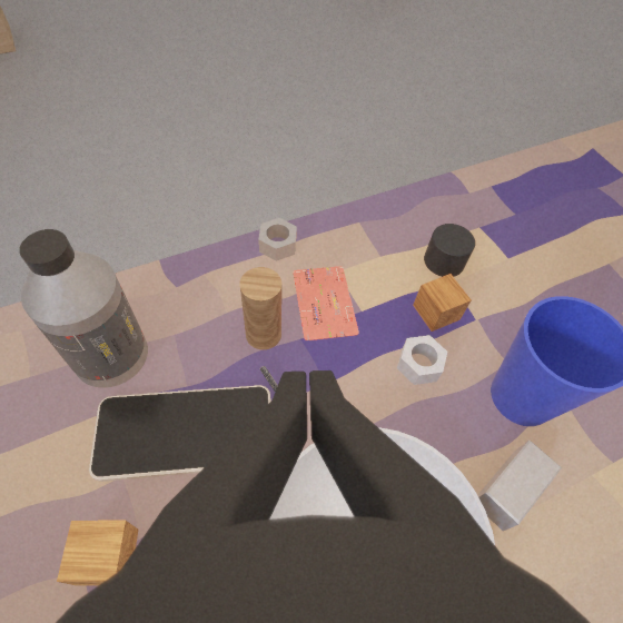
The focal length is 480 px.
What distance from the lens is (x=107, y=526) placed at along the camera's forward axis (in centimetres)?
33.0

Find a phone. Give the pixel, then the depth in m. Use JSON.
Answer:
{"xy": [169, 431], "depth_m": 0.398}

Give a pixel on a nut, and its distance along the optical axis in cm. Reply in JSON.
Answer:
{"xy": [426, 350], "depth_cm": 45.3}

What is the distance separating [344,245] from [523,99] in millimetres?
1658

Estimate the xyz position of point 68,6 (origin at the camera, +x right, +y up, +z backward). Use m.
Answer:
(-1.017, 1.278, -2.011)

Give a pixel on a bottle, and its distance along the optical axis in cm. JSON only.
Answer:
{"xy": [81, 310], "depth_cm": 33.9}

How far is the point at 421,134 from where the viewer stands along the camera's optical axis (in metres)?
1.663

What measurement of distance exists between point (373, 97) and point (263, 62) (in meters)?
0.456

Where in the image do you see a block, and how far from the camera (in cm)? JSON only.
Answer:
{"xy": [441, 302], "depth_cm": 45.3}

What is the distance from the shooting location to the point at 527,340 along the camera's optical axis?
1.164 feet

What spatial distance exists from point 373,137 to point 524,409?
141.2 cm

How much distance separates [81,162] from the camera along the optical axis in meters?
1.491

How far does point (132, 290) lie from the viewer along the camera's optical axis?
483 millimetres

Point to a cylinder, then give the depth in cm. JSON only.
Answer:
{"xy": [261, 307], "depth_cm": 39.4}

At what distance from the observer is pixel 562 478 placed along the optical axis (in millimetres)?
402

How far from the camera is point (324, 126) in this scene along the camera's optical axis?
5.438 ft

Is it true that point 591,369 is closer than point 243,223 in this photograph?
Yes

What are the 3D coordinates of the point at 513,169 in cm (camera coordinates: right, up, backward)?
(26.0, 18.3, -61.9)

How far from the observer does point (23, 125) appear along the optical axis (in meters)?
1.575

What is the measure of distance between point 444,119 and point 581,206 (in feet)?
4.155

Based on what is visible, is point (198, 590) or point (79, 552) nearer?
point (198, 590)

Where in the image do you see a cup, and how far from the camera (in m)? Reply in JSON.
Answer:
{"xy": [566, 350], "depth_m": 0.413}

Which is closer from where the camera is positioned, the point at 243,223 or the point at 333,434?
the point at 333,434
